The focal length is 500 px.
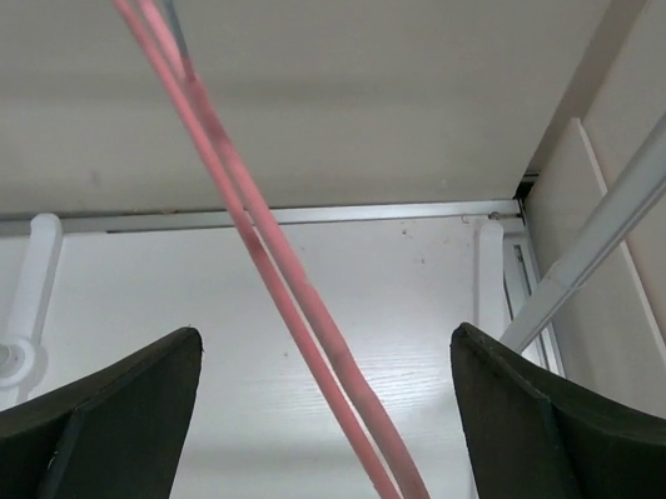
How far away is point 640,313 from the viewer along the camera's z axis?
436 mm

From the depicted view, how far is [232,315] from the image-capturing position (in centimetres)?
57.9

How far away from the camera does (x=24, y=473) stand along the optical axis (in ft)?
0.219

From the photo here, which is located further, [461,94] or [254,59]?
[461,94]

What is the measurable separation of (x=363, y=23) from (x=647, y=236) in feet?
1.039

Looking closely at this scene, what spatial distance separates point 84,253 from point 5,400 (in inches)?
7.48

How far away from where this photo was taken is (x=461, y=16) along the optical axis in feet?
1.460

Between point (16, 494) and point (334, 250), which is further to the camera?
point (334, 250)

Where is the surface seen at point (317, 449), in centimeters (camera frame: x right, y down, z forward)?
(-1.6, 21.0, 50.9)

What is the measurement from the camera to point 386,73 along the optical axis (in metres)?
0.493

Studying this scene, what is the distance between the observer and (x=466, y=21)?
1.473 feet

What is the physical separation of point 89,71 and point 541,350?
0.563 metres

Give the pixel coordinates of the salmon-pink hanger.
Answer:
(312,329)

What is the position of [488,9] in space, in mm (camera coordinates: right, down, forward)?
(138, -212, 440)

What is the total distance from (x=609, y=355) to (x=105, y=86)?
1.845 feet

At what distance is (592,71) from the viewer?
0.504 metres

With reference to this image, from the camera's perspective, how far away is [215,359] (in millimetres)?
554

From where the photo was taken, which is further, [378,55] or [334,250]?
[334,250]
